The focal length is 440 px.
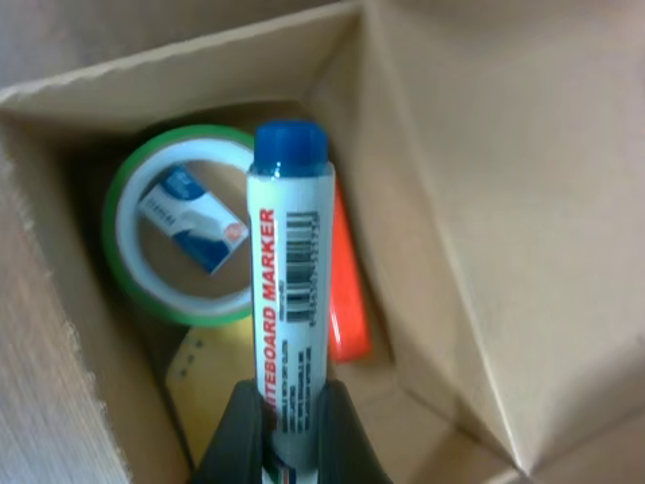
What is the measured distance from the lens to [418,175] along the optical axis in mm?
168

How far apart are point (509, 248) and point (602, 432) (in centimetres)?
8.3

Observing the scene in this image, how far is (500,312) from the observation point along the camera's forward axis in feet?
0.57

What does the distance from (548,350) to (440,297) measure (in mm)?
46

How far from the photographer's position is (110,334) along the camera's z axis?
0.561ft

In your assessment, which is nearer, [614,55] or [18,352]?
[614,55]

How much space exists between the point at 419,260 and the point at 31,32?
0.23 m

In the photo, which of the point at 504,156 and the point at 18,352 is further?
the point at 18,352

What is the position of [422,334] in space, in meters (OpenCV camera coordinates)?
(0.048, 0.044, 0.212)

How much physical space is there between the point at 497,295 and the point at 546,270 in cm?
2.3

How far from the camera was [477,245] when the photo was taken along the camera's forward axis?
0.560 ft

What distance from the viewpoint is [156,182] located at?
0.704 feet

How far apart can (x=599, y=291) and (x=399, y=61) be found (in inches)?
4.85

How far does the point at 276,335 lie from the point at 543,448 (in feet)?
0.49

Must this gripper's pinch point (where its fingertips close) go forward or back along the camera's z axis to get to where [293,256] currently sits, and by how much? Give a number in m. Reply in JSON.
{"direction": "back", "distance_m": 0.020}

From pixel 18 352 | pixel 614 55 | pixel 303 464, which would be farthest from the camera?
pixel 18 352

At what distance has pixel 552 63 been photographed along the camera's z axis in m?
0.18

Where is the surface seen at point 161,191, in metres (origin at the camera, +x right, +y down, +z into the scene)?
(-0.082, -0.026, 0.216)

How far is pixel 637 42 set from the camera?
0.19 m

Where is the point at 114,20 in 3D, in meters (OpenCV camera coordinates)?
(-0.113, -0.120, 0.228)

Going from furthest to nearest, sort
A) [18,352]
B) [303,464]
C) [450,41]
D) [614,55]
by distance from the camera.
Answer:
[18,352] > [614,55] > [450,41] > [303,464]

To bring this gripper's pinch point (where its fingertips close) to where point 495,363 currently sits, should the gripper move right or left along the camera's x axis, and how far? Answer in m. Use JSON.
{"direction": "right", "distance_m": 0.073}

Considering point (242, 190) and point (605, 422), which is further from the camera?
point (242, 190)

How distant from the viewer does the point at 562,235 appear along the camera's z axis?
0.18 metres

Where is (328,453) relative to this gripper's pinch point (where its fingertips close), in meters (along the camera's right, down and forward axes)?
(0.008, -0.003, -0.029)

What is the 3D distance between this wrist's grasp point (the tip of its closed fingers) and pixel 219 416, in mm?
149

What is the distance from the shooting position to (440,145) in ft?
0.55
